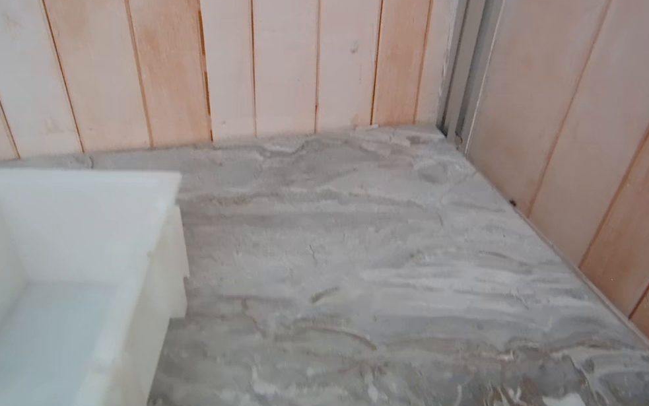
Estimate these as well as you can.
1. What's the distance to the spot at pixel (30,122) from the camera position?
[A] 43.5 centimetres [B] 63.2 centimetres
[A] 43.5 centimetres
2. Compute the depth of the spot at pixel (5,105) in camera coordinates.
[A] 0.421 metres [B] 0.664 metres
[A] 0.421 metres
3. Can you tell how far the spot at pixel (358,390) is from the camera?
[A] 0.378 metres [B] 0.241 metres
[B] 0.241 metres
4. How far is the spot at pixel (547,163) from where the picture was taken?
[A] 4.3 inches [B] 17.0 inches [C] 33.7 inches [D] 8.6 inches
[B] 17.0 inches
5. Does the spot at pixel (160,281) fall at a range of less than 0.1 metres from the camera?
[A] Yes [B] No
[B] No
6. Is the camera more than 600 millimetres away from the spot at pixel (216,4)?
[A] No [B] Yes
[A] No
